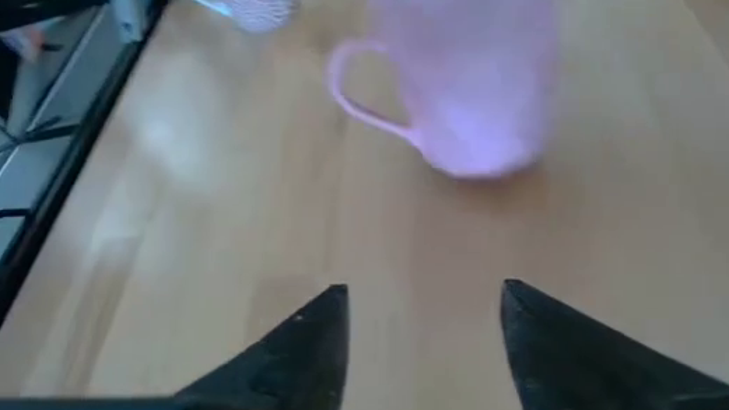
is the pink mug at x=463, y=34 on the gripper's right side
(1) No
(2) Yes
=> 2
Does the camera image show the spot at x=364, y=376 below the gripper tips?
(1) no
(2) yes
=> 2
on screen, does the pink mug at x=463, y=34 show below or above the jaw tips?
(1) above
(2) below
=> 1
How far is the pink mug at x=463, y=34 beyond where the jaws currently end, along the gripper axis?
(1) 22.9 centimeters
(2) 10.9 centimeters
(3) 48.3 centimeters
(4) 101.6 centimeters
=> 2
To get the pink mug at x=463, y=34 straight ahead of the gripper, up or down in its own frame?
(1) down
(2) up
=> 2
